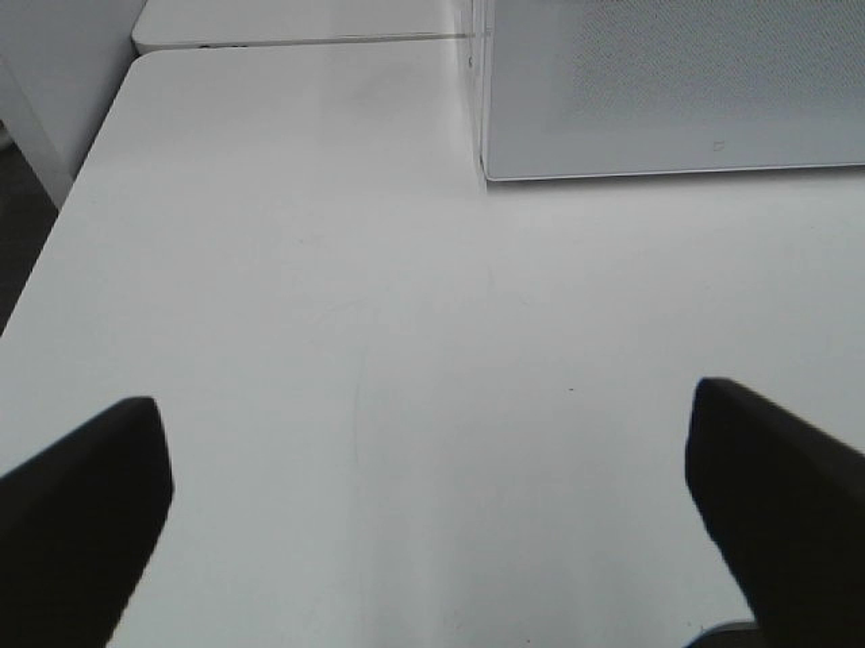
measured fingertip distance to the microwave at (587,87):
41.7 centimeters.
